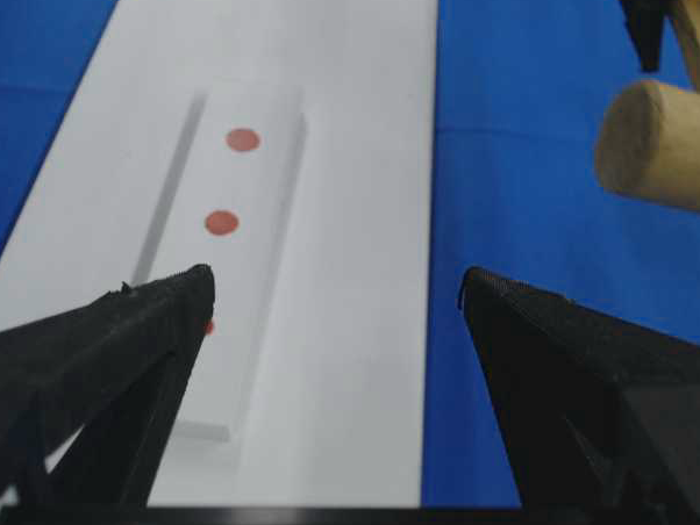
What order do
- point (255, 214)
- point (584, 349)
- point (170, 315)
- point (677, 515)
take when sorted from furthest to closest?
1. point (255, 214)
2. point (170, 315)
3. point (584, 349)
4. point (677, 515)

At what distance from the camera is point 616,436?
0.092 metres

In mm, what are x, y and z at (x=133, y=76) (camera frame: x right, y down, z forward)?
(-138, -119, 467)

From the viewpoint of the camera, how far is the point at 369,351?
1.188 ft

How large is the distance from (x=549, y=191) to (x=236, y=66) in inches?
8.37

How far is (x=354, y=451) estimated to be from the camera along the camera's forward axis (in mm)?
332

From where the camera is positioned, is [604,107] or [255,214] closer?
[255,214]

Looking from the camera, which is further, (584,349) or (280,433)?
(280,433)

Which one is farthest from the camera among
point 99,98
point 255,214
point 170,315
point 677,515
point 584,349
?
point 99,98

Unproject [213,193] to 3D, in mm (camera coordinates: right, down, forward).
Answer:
(-72, -37, 391)

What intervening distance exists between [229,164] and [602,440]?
332mm

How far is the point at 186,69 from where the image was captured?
474 millimetres

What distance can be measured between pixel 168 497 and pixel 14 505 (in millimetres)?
240

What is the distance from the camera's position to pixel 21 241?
38.5cm

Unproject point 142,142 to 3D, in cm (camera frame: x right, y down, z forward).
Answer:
(-12.2, -7.1, 43.4)

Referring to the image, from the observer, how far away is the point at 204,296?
0.522 feet

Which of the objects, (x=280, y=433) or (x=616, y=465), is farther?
(x=280, y=433)

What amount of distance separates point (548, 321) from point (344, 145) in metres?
0.334

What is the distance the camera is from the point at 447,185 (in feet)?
1.428

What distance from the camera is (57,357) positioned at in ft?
0.338

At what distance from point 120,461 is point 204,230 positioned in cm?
25.7

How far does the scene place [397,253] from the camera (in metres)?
0.399

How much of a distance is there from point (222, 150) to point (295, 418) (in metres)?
0.158
